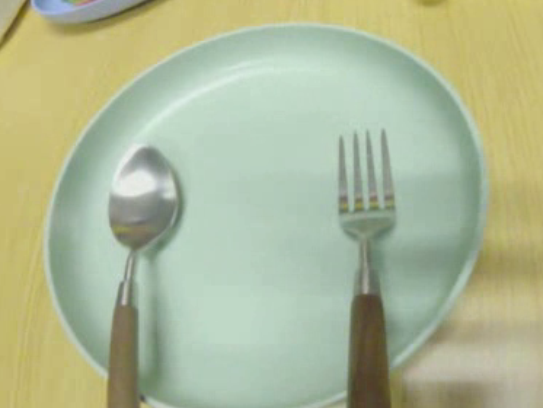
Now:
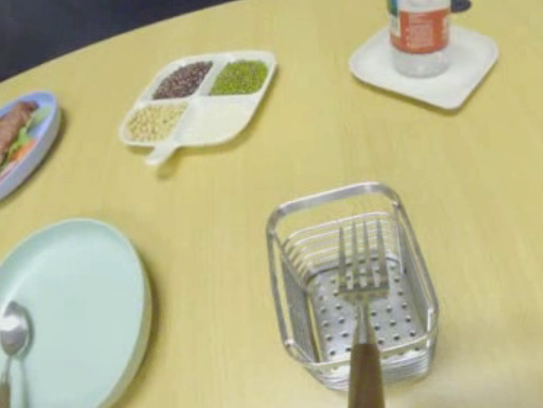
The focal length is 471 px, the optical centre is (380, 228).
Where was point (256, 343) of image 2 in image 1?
out of view
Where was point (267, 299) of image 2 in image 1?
out of view
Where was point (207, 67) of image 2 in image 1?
out of view
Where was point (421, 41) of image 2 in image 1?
out of view
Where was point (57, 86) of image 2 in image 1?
out of view
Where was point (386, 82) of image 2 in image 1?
out of view
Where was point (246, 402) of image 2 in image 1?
out of view
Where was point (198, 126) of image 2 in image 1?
out of view
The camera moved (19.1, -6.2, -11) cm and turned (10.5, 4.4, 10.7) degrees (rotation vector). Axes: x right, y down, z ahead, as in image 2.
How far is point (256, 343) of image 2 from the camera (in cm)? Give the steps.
In image 1: out of view, so can't triangulate
Depth by eye ≈ 30.3 cm
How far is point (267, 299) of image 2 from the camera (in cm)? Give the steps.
In image 1: out of view, so can't triangulate
Depth by eye ≈ 32.4 cm
